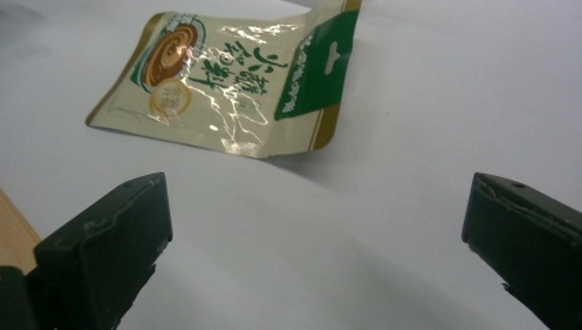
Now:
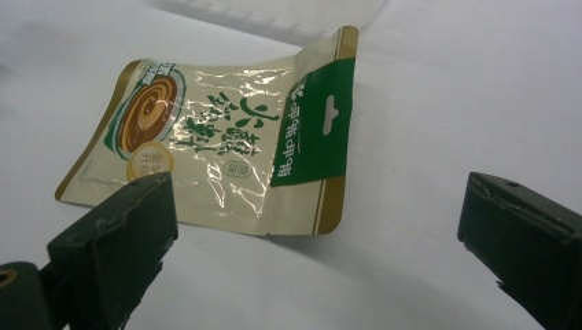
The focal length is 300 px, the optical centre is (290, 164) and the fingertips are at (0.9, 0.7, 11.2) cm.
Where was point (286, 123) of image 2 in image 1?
[293, 69]
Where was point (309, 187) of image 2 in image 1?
[308, 116]
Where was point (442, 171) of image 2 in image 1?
[431, 115]
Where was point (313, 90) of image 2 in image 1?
[319, 39]
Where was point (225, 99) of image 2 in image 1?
[240, 47]
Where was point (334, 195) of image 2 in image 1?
[329, 119]
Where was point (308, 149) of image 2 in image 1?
[310, 86]
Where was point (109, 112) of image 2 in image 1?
[135, 55]
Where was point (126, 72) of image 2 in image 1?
[152, 22]
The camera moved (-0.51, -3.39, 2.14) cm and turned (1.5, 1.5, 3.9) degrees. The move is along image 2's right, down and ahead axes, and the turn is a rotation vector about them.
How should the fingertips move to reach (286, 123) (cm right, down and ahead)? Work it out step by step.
Match in image 1: (293, 69)
Lens distortion: small
With the camera's turn undone = (293, 69) rotated by (-1.5, -1.5, -3.9) degrees = (279, 78)
Parallax in y = 78 - 123 = -45 px
Pixels from centre = 78 - 164 = -86 px
Depth = (focal length * move down - pixels from centre * move ahead) / parallax = (300 * (-3.39) - (-86) * 2.14) / (-45) = (-1017 - (-184.04)) / (-45) = -832.96 / (-45) = 18.5 cm
Right of the camera = (x - centre x) * depth / focal length = (286 - 290) * 18.5 / 300 = -0.2 cm
Down from the camera = (y - centre y) * depth / focal length = (123 - 164) * 18.5 / 300 = -2.5 cm
From the fingertips = (right, down, depth) - fingertips = (-0.2, -2.5, 18.5) - (0.9, 0.7, 11.2) = (-1.1, -3.2, 7.3) cm
Between the fingers? no
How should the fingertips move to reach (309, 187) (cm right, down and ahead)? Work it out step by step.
Match in image 1: (308, 116)
Lens distortion: small
With the camera's turn undone = (308, 116) rotated by (-1.5, -1.5, -3.9) degrees = (297, 123)
Parallax in y = 123 - 187 = -64 px
Pixels from centre = 123 - 164 = -41 px
Depth = (focal length * move down - pixels from centre * move ahead) / parallax = (300 * (-3.39) - (-41) * 2.14) / (-64) = (-1017 - (-87.74)) / (-64) = -929.26 / (-64) = 14.5 cm
Right of the camera = (x - centre x) * depth / focal length = (309 - 290) * 14.5 / 300 = 0.9 cm
Down from the camera = (y - centre y) * depth / focal length = (187 - 164) * 14.5 / 300 = 1.1 cm
From the fingertips = (right, down, depth) - fingertips = (0.9, 1.1, 14.5) - (0.9, 0.7, 11.2) = (0.0, 0.4, 3.3) cm
Between the fingers? no
